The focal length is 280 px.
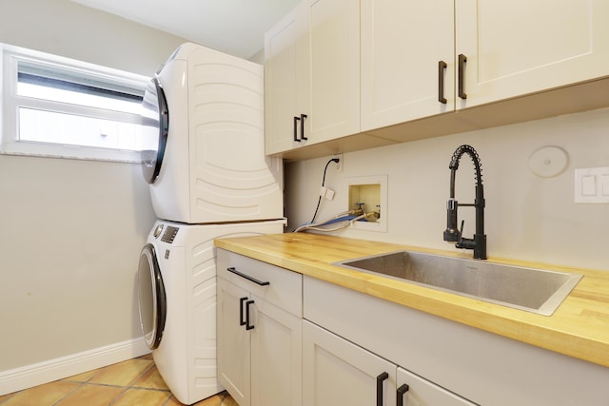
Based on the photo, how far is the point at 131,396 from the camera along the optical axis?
1704 millimetres

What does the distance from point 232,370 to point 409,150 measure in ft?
4.84

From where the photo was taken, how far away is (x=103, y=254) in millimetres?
2031

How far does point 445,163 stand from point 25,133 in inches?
98.5

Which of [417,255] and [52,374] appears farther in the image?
[52,374]

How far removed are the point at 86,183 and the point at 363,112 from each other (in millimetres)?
1945

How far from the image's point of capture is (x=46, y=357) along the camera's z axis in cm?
183

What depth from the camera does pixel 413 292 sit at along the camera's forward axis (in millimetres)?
712

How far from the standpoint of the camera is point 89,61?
1987 millimetres

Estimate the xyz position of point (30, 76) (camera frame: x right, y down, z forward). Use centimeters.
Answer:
(-179, -83, 185)

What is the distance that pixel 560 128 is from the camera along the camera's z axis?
1.03 metres

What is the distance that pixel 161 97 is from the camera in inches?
64.6

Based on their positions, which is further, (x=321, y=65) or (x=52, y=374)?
(x=52, y=374)

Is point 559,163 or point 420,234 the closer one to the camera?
point 559,163

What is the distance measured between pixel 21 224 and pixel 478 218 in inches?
99.9

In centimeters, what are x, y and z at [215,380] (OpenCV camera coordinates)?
(-52, 104, 166)

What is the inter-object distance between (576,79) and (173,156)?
1.67m

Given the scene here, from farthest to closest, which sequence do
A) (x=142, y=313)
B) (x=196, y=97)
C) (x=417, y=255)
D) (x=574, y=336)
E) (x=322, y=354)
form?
1. (x=142, y=313)
2. (x=196, y=97)
3. (x=417, y=255)
4. (x=322, y=354)
5. (x=574, y=336)

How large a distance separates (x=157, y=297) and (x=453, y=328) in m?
1.55

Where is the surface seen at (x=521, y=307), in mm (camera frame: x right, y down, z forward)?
(464, 223, 604)

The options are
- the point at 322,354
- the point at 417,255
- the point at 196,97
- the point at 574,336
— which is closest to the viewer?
the point at 574,336

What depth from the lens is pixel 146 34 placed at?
2.21m

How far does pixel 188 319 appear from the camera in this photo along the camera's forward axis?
157cm
